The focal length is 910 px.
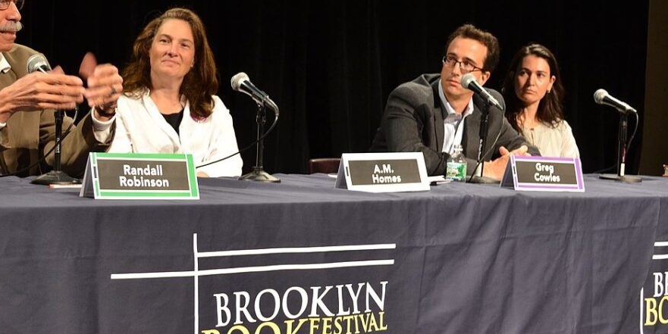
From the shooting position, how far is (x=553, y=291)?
2187 millimetres

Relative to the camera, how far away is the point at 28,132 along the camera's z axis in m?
2.34

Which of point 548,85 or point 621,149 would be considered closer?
point 621,149

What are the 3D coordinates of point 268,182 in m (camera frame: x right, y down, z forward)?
(-0.16, 0.04, 2.26)

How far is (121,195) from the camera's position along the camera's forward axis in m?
1.64

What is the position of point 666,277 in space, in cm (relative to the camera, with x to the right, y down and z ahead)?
(86, 28, 240)

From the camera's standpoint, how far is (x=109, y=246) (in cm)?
156

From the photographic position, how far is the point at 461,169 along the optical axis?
8.44 ft

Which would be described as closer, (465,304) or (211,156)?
(465,304)

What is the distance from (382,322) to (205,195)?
0.45 meters

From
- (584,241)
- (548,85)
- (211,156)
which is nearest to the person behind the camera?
(584,241)

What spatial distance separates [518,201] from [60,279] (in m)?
1.09

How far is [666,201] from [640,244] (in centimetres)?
15

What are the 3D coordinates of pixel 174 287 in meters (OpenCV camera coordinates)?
(-0.29, 0.22, 1.64)

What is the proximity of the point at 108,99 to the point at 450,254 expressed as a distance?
85cm

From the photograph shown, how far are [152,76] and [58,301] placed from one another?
1547mm

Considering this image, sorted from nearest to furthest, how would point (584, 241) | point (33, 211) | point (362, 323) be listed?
point (33, 211) < point (362, 323) < point (584, 241)

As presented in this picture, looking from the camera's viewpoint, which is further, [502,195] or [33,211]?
[502,195]

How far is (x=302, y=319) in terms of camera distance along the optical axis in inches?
70.6

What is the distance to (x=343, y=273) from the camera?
185cm

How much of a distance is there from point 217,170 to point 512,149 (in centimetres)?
108

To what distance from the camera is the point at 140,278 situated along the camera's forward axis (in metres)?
1.60

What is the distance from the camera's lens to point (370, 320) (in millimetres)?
1885
